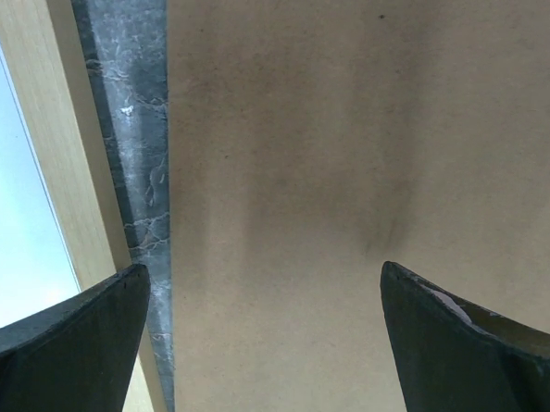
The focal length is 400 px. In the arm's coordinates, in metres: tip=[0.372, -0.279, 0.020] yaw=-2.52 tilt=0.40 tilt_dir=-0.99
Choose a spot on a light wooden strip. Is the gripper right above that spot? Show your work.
Light wooden strip: pixel (34, 22)
Where the gripper would land: (263, 261)
Gap right in the image ≈ -0.060 m
Gap up in the image ≈ 0.084 m
Image right, in the arm's axes = (cos(yaw), sin(yaw)) = (cos(-2.52), sin(-2.52)) = (-0.813, -0.582)
Image up, in the arm's axes = (-sin(yaw), cos(yaw)) = (0.582, -0.813)
Move = gap right × image right + gap up × image up = -0.060 × (-0.813, -0.582) + 0.084 × (0.582, -0.813) = (0.098, -0.033) m
Target = tip + move = (0.372, -0.279) + (0.098, -0.033) = (0.470, -0.312) m
Distance to move = √(0.098² + (-0.033)²) = 0.103 m
Lined up (within 0.02 m)? 0.103 ≥ 0.02, so no
